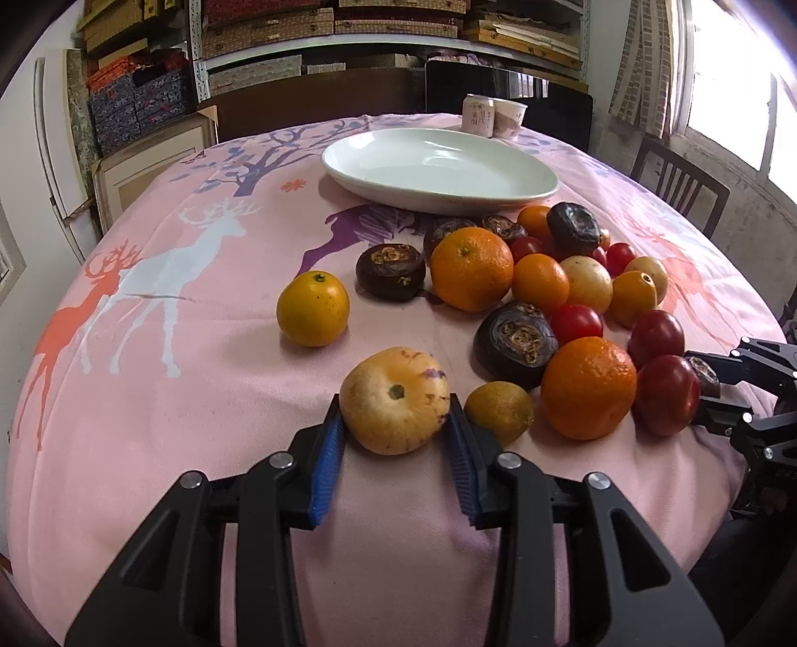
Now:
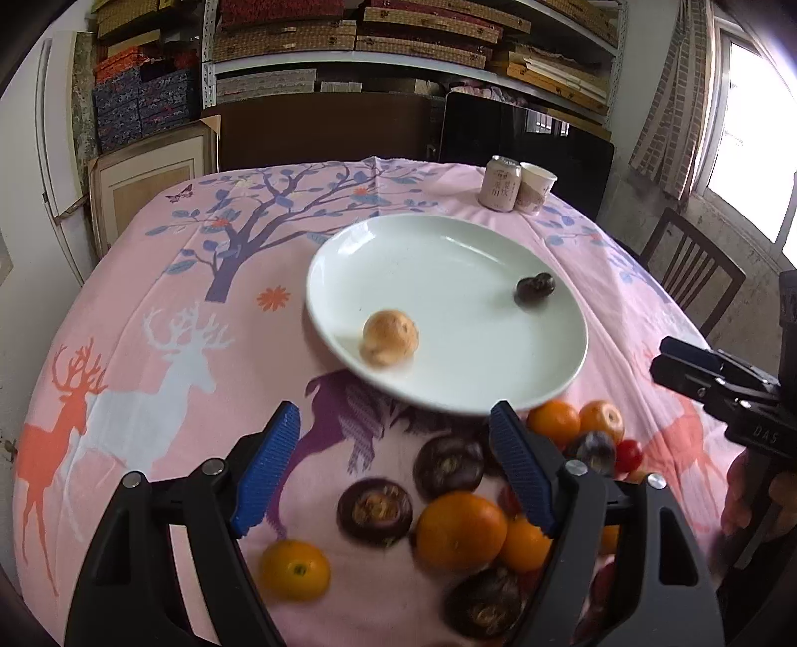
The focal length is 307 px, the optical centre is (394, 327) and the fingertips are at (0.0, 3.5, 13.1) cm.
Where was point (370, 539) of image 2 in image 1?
[389, 297]
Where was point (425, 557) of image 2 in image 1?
[443, 289]
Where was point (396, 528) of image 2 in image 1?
[411, 269]
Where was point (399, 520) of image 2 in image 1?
[413, 263]
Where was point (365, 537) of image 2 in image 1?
[384, 295]
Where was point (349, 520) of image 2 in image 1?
[367, 266]
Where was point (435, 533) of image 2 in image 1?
[446, 250]
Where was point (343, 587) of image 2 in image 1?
[365, 338]
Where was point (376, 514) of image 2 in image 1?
[392, 259]
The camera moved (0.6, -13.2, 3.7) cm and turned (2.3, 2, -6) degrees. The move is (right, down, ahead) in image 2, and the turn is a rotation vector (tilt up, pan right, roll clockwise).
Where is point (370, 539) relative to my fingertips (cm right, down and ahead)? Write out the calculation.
Match in image 1: (389, 297)
Lens distortion: too large to triangulate
Depth by eye ≈ 13.3 cm
Right of the camera ≈ -1.2 cm
Down from the camera ≈ 11.2 cm
From the fingertips = (right, down, depth) − fingertips = (-1.2, 11.2, 13.3) − (0.0, 3.5, 13.1) = (-1.2, 7.7, 0.2) cm
If I closed now, would that point be between the fingertips? no
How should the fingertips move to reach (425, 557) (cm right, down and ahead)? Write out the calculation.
Match in image 1: (443, 289)
Lens distortion: too large to triangulate
Depth by eye ≈ 12.4 cm
Right of the camera ≈ 1.6 cm
Down from the camera ≈ 11.8 cm
From the fingertips = (right, down, depth) − fingertips = (1.6, 11.8, 12.4) − (0.0, 3.5, 13.1) = (1.6, 8.3, -0.7) cm
If I closed now, would that point be between the fingertips? no
